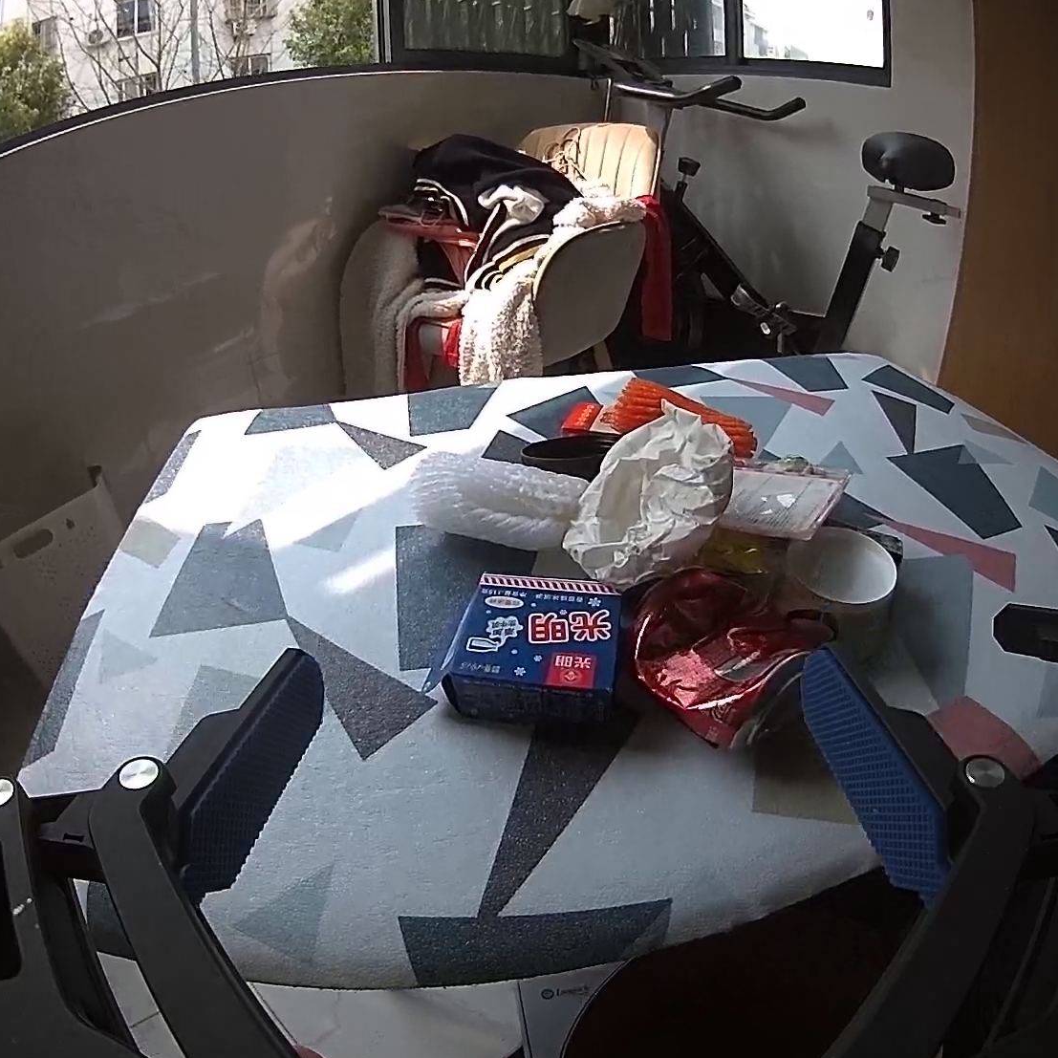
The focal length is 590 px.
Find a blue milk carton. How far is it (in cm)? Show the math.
Pixel: (532, 647)
Opposite edges: (449, 642), (621, 659)
Size in the image = sqrt((621 - 449)**2 + (659 - 642)**2) = 173 px
Actual size ~ 8.9 cm
Distance from the camera = focal length * actual size / size in the image = 590 * 8.9 / 173 = 30.4 cm
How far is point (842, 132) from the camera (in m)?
1.149
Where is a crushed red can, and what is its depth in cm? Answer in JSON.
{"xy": [714, 658], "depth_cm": 29.1}
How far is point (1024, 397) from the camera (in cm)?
67.3
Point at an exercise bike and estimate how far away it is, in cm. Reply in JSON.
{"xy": [857, 274], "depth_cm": 106.6}
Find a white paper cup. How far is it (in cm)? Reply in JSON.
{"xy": [843, 575], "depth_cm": 30.6}
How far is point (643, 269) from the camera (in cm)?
116.9
